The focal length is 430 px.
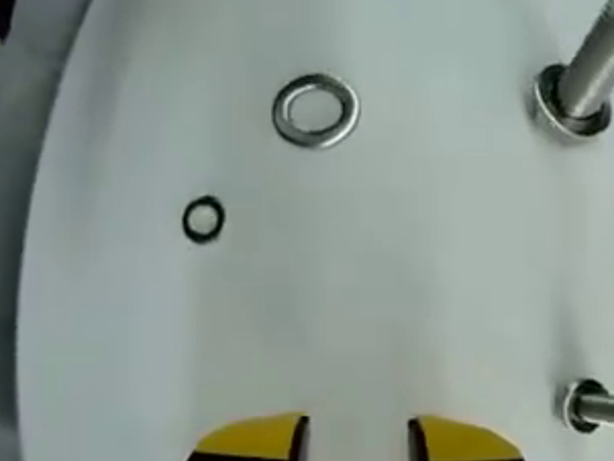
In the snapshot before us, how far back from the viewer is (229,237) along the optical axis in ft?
0.53

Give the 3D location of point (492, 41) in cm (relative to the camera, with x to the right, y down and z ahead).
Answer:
(8.4, -8.7, 17.2)

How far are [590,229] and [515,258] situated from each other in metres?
0.04

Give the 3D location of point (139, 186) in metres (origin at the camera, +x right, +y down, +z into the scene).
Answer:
(-0.071, -0.018, 0.173)

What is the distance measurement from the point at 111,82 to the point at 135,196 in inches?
2.73

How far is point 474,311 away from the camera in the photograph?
0.462ft

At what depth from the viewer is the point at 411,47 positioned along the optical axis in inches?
6.90

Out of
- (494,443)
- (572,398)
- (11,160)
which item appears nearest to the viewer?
(494,443)

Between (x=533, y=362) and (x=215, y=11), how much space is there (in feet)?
0.70

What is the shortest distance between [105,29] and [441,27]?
181mm

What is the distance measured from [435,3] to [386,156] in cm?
9.0

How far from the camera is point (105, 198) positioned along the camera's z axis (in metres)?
0.17

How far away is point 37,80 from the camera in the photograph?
0.661ft

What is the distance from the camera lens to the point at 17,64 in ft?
0.63

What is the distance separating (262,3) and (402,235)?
13.6cm

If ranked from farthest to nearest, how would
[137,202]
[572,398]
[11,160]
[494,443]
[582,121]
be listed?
[11,160]
[137,202]
[582,121]
[572,398]
[494,443]

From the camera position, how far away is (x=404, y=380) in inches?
5.42

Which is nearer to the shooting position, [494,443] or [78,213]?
[494,443]

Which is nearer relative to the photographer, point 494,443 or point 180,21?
point 494,443

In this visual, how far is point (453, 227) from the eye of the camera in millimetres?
150

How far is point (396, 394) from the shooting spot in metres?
0.14

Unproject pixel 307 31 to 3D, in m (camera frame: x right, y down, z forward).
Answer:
(-0.001, -0.092, 0.185)

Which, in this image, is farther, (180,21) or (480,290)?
(180,21)
